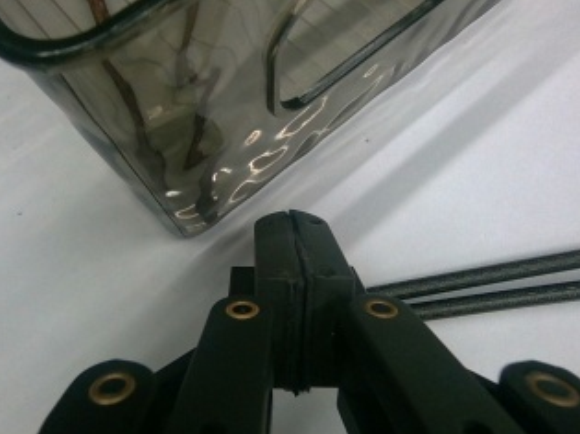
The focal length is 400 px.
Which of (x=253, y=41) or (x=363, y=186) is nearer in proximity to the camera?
(x=253, y=41)

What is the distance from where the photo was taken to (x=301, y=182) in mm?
125

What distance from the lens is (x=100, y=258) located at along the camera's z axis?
11.5 centimetres

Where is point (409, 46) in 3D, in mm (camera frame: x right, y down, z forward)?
(35, -50, 121)

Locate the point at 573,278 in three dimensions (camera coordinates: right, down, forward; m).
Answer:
(0.077, 0.017, 0.117)

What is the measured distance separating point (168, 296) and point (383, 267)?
0.204 ft

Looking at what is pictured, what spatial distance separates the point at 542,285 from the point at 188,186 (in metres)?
0.099

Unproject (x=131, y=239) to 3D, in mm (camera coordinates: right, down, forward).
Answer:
(-48, 7, 117)

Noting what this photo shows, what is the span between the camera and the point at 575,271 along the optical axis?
0.118 meters

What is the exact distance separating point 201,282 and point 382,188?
61 mm

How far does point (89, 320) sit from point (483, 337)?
0.357 ft

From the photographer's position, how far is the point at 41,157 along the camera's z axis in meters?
0.125

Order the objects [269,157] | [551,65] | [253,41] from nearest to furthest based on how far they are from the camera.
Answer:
[253,41] → [269,157] → [551,65]

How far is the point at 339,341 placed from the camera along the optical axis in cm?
7.3

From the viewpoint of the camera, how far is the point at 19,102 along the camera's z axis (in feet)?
0.434

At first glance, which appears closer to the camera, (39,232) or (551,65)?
(39,232)

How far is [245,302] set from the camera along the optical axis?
0.070 meters

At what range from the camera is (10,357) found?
105 millimetres

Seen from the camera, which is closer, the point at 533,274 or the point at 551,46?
the point at 533,274

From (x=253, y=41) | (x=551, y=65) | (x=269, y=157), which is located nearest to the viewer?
(x=253, y=41)

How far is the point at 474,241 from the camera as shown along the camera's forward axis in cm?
12.0

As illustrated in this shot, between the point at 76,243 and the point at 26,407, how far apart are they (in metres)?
0.047

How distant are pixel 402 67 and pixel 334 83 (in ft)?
0.142
